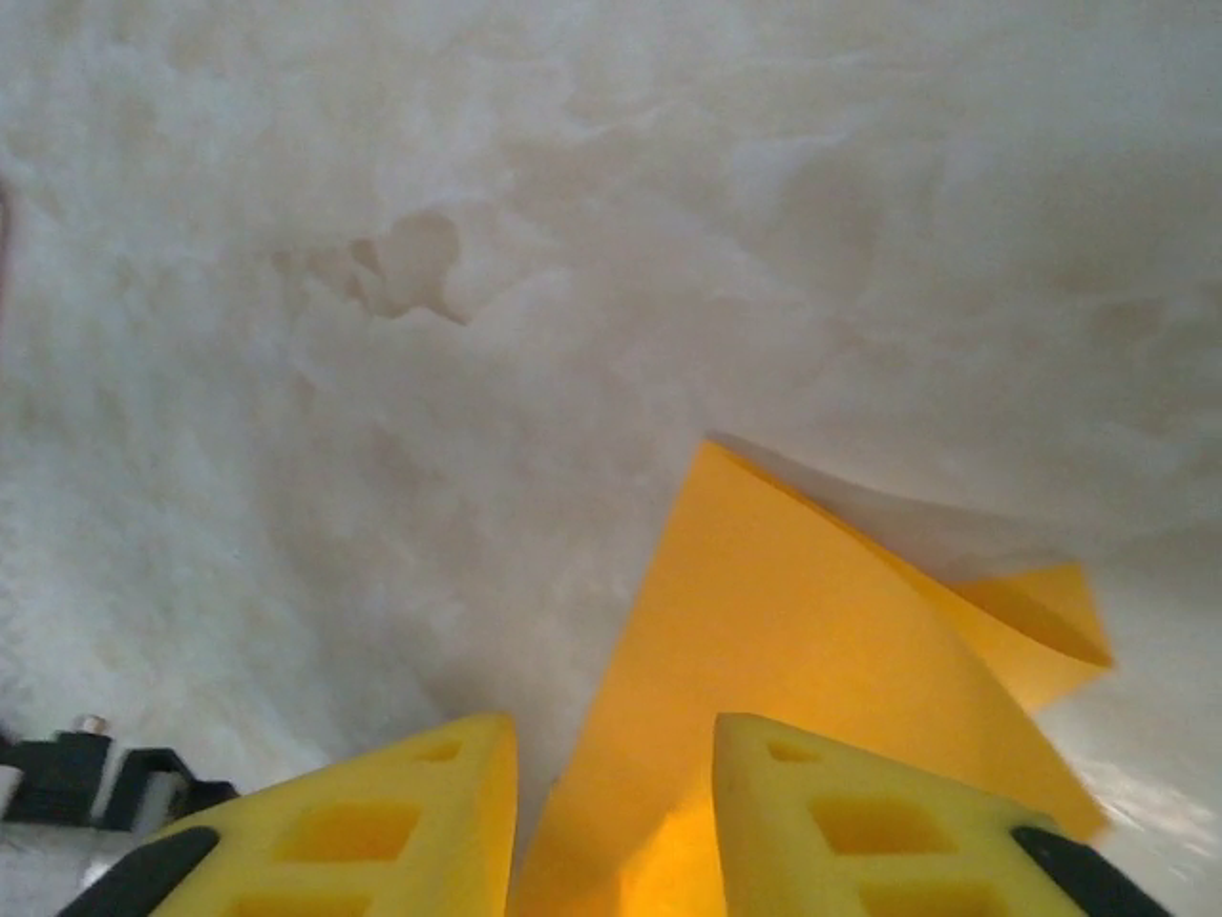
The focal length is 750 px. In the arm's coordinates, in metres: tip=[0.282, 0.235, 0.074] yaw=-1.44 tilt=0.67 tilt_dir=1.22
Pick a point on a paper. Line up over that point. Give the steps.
Paper: at (802, 631)
Spot straight below the gripper: (802, 605)
Gap right in the picture ≈ 0.000 m
Gap up in the picture ≈ -0.005 m
Picture right, in the arm's axes = (cos(yaw), sin(yaw)) = (cos(-1.44), sin(-1.44)) = (0.130, -0.991)
Picture up, in the arm's axes = (-sin(yaw), cos(yaw)) = (0.991, 0.130)
Move = gap right · picture right + gap up · picture up = 0.000 · (0.130, -0.991) + (-0.005) · (0.991, 0.130) = (-0.005, -0.001) m
New position = tip + move = (0.282, 0.235) + (-0.005, -0.001) = (0.277, 0.234) m
Length of the move = √((-0.005)² + (-0.001)²) = 0.005 m
Lined up before moving (within 0.02 m)? 0.005 < 0.02, so yes
